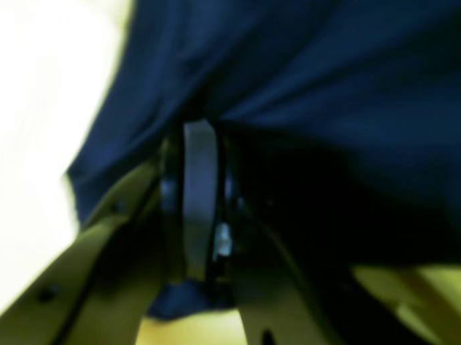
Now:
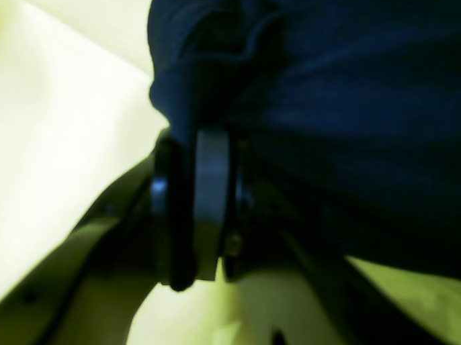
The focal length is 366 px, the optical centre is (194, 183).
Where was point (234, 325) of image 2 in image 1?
hidden
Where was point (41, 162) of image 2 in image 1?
out of view
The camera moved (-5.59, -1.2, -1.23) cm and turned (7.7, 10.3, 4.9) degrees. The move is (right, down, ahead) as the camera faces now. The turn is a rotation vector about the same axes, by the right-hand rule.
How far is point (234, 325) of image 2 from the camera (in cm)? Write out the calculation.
Same point in image 1: hidden, so can't triangulate
Depth by eye ≈ 12.7 cm
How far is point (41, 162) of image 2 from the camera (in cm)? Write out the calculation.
Same point in image 1: out of view, so can't triangulate
Depth by eye ≈ 14.5 cm
